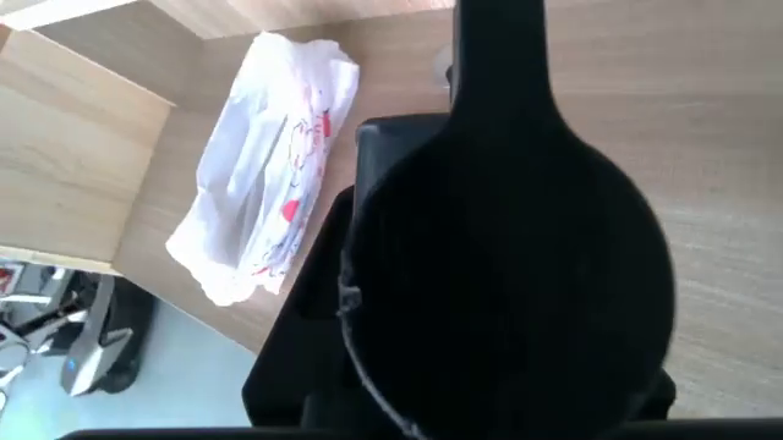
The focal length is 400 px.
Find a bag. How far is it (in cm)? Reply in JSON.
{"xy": [235, 240], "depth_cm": 55.9}
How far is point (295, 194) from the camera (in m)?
0.462
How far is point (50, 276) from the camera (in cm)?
226.1
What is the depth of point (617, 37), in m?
0.376
